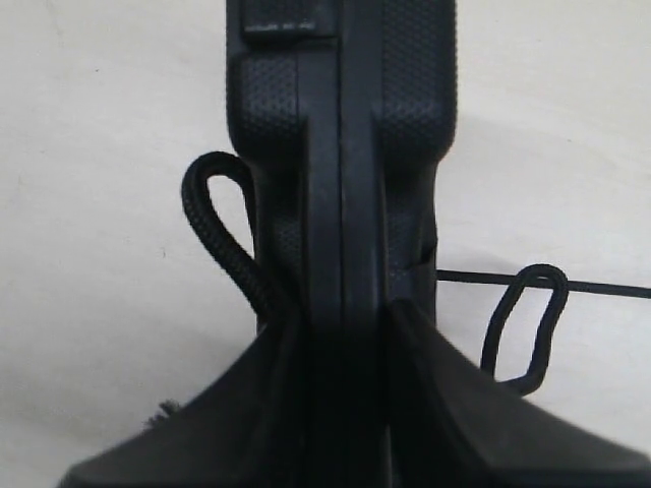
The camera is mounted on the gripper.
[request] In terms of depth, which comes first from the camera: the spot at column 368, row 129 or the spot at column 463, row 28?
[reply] The spot at column 368, row 129.
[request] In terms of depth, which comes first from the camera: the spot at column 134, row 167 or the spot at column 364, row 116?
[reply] The spot at column 364, row 116.
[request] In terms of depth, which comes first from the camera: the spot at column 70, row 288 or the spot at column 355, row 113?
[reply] The spot at column 355, row 113.
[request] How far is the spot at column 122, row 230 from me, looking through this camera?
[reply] 345 mm.
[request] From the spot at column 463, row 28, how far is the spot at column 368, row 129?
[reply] 272 mm.
